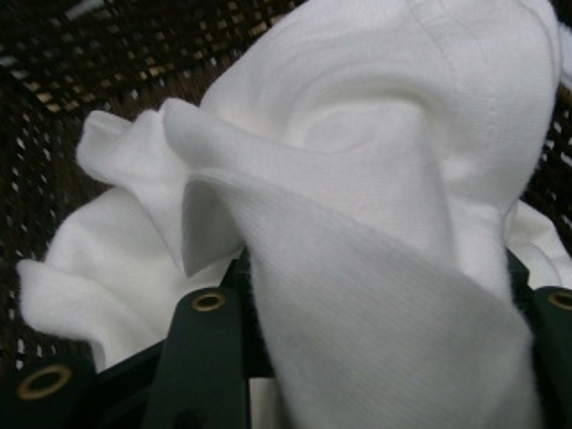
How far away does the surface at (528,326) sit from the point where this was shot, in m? about 0.071 meters
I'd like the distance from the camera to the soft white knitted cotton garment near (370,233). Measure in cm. about 6.4 centimeters
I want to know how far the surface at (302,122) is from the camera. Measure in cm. about 8.9 centimeters
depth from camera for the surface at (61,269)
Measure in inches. about 5.1 inches
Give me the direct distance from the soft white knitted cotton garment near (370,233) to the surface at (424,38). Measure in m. about 0.049 meters
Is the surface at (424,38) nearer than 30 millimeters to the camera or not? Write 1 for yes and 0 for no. 0
